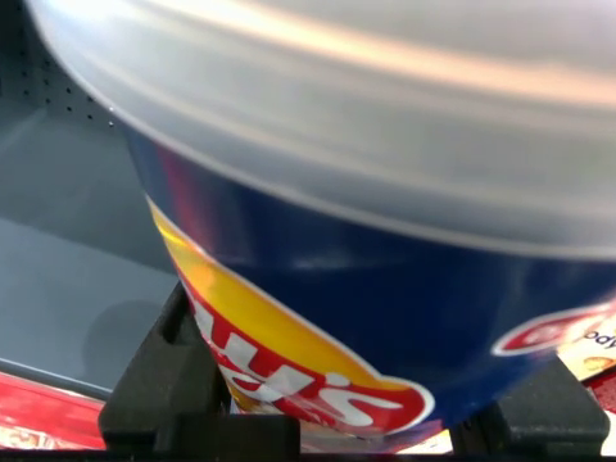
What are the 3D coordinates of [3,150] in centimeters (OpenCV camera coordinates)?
(-29.1, -7.7, 39.0)

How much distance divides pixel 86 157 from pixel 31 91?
0.293 ft

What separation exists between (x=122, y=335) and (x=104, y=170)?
0.188 metres

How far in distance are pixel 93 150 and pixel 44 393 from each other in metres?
0.256

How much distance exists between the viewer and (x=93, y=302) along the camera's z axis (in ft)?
1.090

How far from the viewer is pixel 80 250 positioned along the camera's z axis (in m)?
0.356

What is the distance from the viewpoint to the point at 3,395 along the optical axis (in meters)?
0.277

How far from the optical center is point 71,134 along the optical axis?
0.439 metres

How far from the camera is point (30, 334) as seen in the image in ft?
0.973

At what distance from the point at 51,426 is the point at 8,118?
1.017ft

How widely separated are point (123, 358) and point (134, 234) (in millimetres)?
124

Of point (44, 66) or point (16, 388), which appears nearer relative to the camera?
point (16, 388)

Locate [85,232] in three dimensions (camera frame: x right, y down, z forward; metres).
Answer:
(-0.200, 0.002, 0.370)

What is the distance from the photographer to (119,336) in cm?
32.3

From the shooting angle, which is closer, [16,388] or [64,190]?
[16,388]

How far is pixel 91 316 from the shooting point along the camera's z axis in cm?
32.4

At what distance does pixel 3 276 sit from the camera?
31.6cm

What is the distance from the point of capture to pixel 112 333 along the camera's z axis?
12.69 inches

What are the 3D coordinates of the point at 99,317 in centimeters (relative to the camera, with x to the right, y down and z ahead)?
(-16.5, 6.8, 32.6)

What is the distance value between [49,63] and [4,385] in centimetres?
30.7
